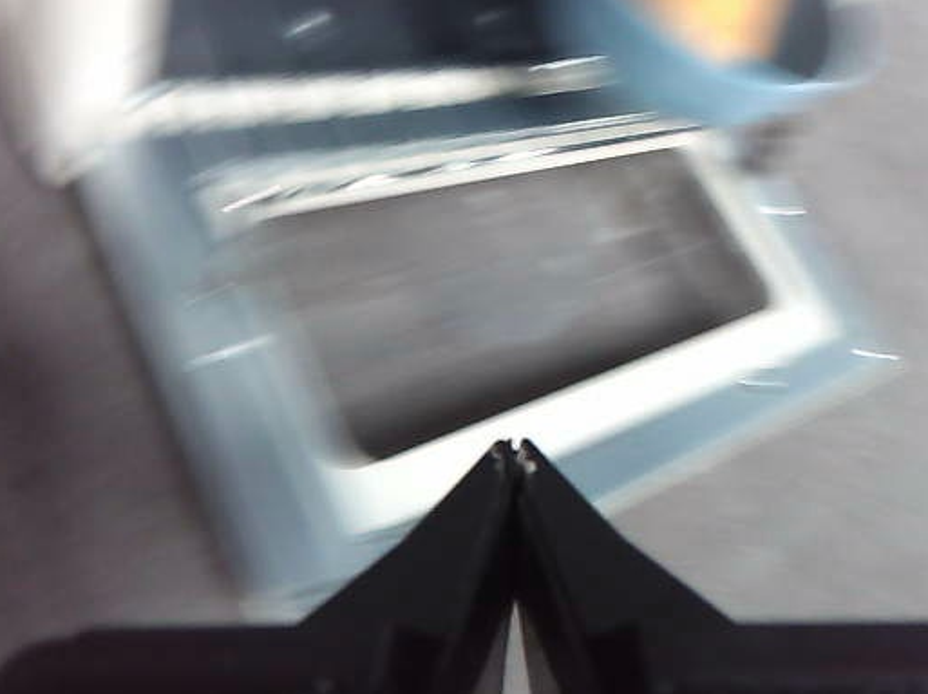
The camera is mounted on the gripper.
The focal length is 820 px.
Compute the depth of the blue bowl seen at column 594, row 15 in camera coordinates.
[1] 18.1 cm
[2] 53.3 cm
[3] 31.1 cm
-> 3
The blue bowl seen at column 594, row 15 — how much sideways and how much up or down to line up?
[1] right 3.0 cm / up 6.3 cm
[2] left 3.0 cm / down 6.3 cm
[3] left 3.0 cm / up 6.3 cm
[4] right 3.0 cm / down 6.3 cm
-> 1
